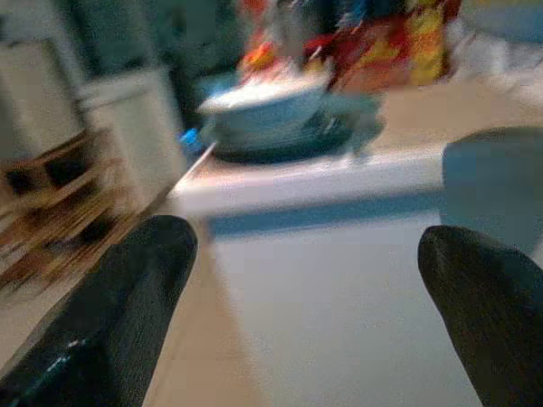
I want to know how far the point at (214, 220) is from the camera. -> about 415 mm
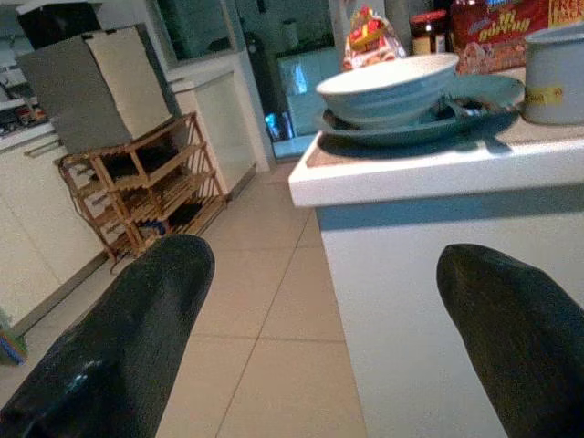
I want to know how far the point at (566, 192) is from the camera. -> about 339 mm
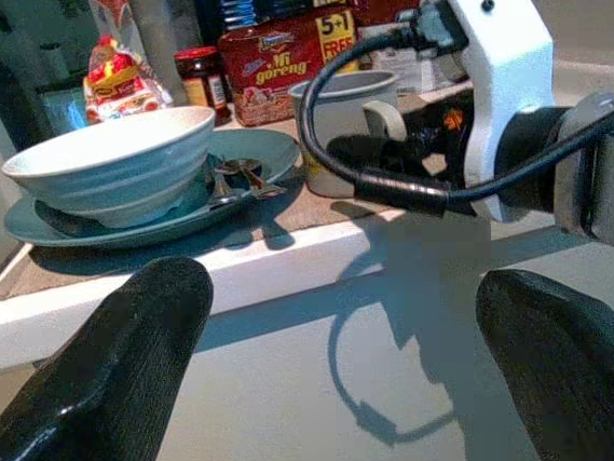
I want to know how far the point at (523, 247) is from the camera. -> about 324 mm
